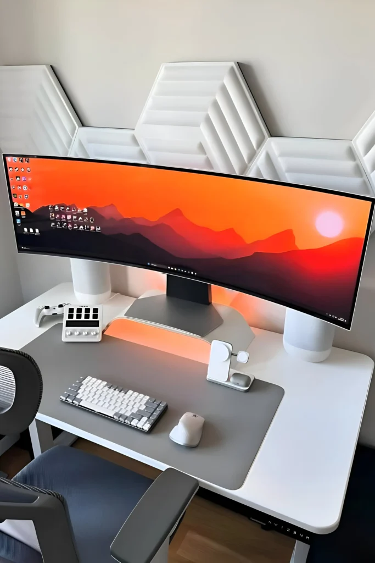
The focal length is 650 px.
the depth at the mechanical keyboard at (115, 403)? 2074 mm
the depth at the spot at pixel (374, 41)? 1992 mm
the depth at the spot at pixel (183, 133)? 2351 mm
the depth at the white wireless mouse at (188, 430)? 1929 mm
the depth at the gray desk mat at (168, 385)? 2177 mm
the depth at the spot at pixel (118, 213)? 2350 mm
